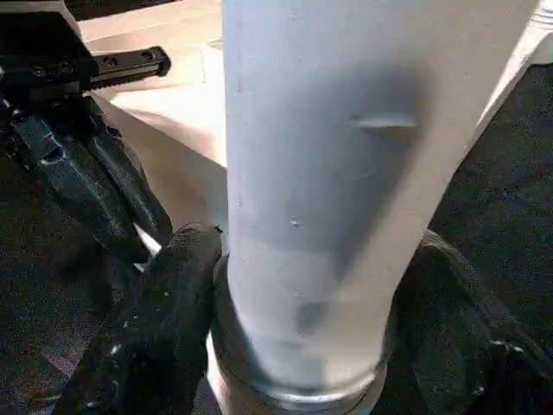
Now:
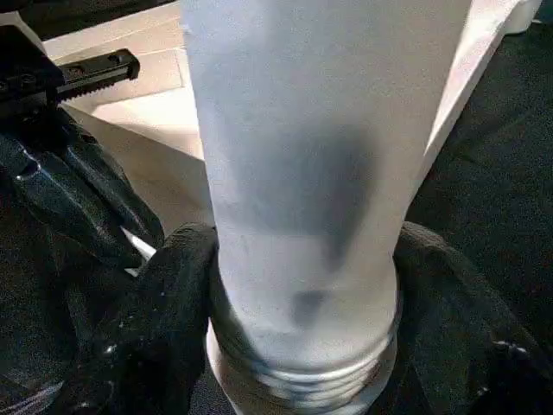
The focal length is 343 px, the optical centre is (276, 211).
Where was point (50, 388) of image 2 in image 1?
hidden
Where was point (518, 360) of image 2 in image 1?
on the gripper
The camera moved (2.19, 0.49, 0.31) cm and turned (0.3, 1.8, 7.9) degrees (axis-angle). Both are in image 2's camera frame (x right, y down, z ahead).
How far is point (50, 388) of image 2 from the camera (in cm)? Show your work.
In image 1: hidden, so can't triangulate
Estimated depth ~ 15.7 cm
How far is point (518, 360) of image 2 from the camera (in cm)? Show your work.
In image 1: it moves with the camera, so can't triangulate
Estimated depth ~ 5.3 cm
